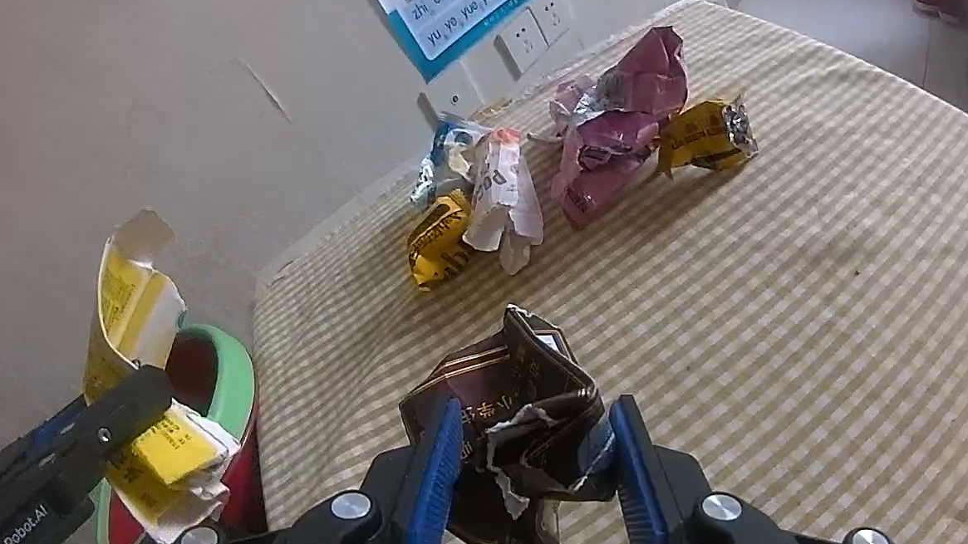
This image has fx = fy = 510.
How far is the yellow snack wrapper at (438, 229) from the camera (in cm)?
32.6
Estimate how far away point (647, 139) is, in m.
0.289
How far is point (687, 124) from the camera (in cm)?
28.6
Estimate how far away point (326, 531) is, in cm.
6.9
